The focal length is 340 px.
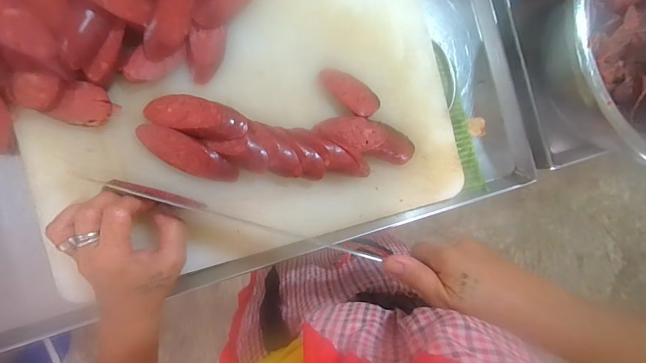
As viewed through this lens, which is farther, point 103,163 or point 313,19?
point 313,19

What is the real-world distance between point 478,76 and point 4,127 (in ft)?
1.73

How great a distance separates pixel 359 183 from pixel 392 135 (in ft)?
0.21

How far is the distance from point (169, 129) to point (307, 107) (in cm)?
14.2

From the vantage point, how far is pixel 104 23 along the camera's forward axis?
1.001ft

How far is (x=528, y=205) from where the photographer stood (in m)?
1.50

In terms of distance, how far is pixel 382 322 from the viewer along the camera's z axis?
11.54 inches

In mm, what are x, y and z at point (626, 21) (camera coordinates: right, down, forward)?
(303, -160, 341)

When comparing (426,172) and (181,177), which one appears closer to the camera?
(181,177)

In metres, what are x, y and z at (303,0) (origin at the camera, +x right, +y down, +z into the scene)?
(-0.021, -0.197, 0.372)

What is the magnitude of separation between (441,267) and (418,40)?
0.851 feet

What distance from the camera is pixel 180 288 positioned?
36.9 centimetres

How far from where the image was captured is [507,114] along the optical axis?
0.44 metres

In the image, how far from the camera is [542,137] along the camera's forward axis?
43.2cm

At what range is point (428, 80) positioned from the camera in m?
0.40

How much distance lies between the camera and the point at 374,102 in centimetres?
36.7

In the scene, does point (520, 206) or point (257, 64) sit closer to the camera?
point (257, 64)

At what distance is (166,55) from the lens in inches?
13.28

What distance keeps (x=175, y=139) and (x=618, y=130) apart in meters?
0.43

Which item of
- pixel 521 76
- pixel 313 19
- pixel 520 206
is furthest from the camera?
pixel 520 206

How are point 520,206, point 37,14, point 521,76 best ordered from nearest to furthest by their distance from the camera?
point 37,14 → point 521,76 → point 520,206

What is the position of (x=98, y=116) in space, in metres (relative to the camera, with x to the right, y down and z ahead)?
(-0.213, -0.062, 0.324)

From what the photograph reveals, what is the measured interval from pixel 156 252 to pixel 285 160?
0.14 m
